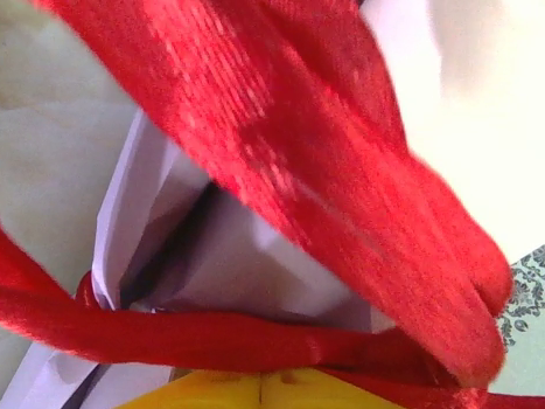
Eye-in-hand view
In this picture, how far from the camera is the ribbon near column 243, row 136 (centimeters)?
Approx. 6.6 centimeters

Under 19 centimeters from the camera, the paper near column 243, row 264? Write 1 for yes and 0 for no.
1

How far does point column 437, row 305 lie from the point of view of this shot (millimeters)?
Approx. 80 millimeters

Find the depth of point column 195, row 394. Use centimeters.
Approx. 7.3 centimeters

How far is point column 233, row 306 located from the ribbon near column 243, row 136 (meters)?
Approx. 0.035 meters

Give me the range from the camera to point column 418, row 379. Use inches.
Approx. 3.6 inches

